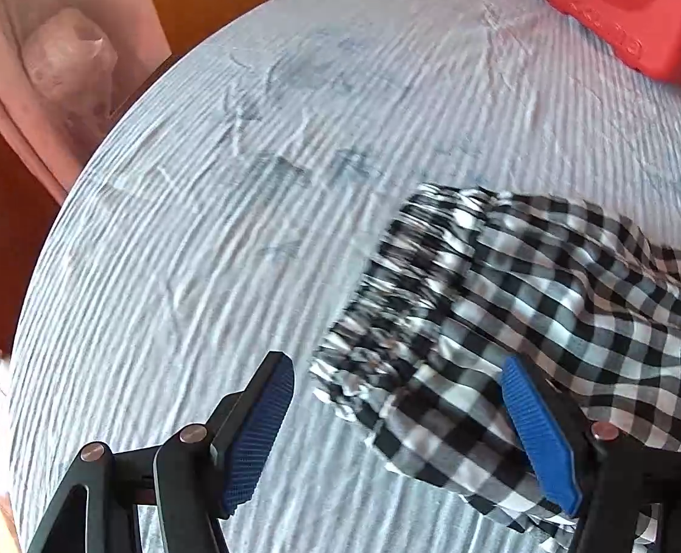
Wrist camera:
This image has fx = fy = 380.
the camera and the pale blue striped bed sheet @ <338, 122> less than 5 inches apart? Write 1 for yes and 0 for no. 0
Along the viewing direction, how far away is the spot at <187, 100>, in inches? 11.8
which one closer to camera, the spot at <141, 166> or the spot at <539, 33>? spot at <141, 166>
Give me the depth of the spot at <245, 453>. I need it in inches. 3.2
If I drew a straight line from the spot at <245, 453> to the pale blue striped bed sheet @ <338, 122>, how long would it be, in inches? 9.3
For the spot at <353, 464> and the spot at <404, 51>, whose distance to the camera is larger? spot at <404, 51>
